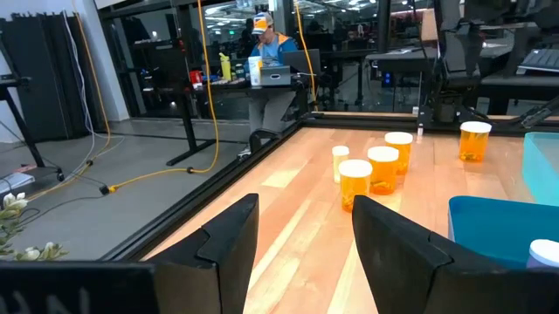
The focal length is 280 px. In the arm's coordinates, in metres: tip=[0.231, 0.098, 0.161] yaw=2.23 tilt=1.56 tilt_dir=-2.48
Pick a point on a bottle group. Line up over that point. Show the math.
Bottle group: at (355, 182)
Spot straight below the gripper: below the image
Error right in the image ≈ 0.081 m
Error up in the image ≈ 0.250 m
Image right, in the arm's axes = (cos(yaw), sin(yaw)) = (cos(2.23), sin(2.23)) = (-0.612, 0.790)
Image up, in the arm's axes = (-sin(yaw), cos(yaw)) = (-0.790, -0.612)
Move = error right × image right + error up × image up = 0.081 × (-0.612, 0.790) + 0.250 × (-0.790, -0.612) = (-0.247, -0.089) m
Target = tip + move = (0.231, 0.098) + (-0.247, -0.089) = (-0.016, 0.009) m
Length of the move = √((-0.247)² + (-0.089)²) = 0.263 m
Lined up to begin with (within 0.02 m)? 0.263 ≥ 0.02, so no
